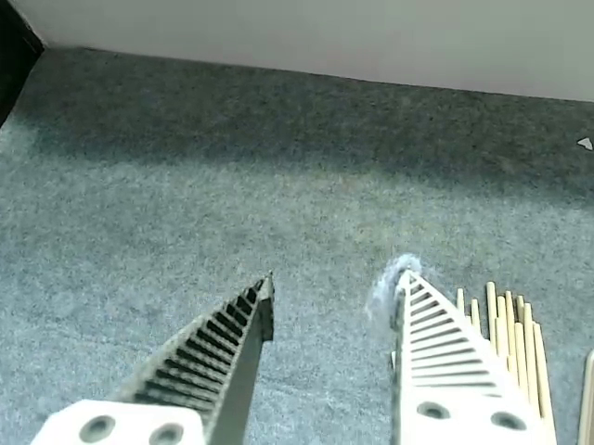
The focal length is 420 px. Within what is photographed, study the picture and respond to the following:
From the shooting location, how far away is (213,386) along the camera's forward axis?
9.0 centimetres

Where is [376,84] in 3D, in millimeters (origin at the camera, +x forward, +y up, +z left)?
(407, 133, -77)

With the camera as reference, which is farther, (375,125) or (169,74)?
(169,74)

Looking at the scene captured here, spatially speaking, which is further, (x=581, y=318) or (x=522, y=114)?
(x=522, y=114)

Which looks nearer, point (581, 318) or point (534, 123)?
point (581, 318)

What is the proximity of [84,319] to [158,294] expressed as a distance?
0.063m

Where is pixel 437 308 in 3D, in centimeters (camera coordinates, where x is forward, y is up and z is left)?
(11.1, -2.3, -3.7)

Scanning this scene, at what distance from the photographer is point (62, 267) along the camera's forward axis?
36.6 cm

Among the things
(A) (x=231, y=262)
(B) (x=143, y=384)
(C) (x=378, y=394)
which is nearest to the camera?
(B) (x=143, y=384)

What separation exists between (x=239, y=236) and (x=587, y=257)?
27.3cm

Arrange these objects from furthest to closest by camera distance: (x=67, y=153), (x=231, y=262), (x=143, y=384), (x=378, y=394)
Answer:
1. (x=67, y=153)
2. (x=231, y=262)
3. (x=378, y=394)
4. (x=143, y=384)

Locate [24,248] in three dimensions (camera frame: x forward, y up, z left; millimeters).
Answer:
(377, -24, 245)

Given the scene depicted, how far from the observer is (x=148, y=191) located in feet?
1.273

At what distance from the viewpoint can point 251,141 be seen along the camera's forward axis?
0.397 m

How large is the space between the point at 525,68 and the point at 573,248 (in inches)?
6.14

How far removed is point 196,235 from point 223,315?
0.857ft

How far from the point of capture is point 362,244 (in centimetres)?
34.4

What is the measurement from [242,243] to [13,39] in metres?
0.340

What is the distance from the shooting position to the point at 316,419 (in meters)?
0.296

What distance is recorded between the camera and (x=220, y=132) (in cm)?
40.6

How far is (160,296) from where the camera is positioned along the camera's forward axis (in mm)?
346

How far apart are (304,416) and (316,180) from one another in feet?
0.626

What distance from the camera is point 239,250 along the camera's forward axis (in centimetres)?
35.4
